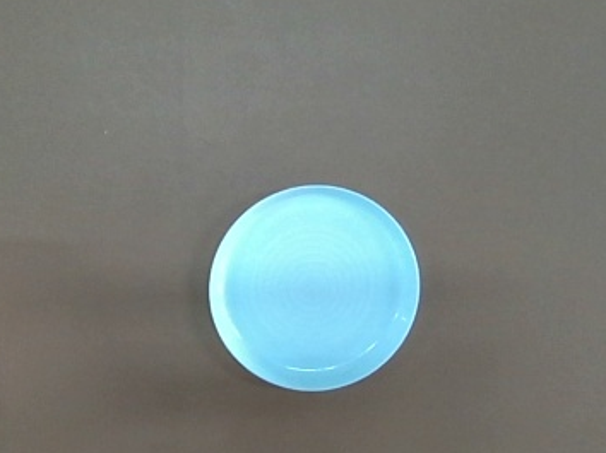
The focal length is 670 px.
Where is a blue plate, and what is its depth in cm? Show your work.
Pixel: (314, 276)
Edge pixels: (240, 361), (388, 214)
Span in pixels = sqrt((388 - 240)**2 + (361 - 214)**2) = 209 px
Real span ~ 18.3 cm
Depth = focal length * real span / span in pixels = 670 * 18.3 / 209 = 58.7 cm
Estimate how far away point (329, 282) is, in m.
0.59
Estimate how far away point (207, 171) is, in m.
0.58
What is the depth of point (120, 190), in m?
0.58
